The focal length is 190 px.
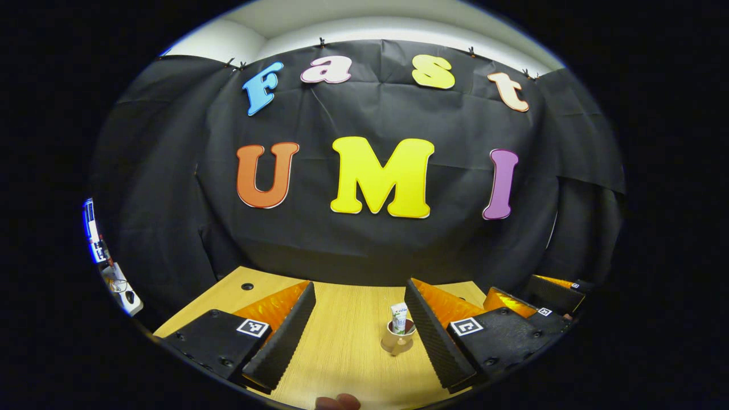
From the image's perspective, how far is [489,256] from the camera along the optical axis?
0.64m

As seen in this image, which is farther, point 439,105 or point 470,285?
point 470,285

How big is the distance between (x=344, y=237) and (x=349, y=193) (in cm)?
18.2

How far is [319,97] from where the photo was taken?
580mm

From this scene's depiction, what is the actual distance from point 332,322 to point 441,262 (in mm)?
504

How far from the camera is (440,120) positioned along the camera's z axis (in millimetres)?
575

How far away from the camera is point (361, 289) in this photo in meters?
0.69

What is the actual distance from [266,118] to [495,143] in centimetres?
96.4

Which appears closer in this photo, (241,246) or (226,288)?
(226,288)

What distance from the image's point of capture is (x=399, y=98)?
56.7 cm

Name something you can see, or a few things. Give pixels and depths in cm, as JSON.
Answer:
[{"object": "cup", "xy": [399, 339], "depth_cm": 34.2}]

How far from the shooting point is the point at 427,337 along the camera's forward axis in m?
0.08

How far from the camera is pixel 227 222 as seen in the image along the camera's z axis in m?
0.66

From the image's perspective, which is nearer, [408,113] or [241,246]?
[408,113]

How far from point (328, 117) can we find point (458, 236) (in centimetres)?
73.0

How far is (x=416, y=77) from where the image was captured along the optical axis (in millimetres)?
535

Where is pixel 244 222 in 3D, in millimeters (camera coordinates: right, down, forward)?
(-514, 64, 673)

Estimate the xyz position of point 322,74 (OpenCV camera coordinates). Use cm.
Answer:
(-17.0, -64.0, 54.9)
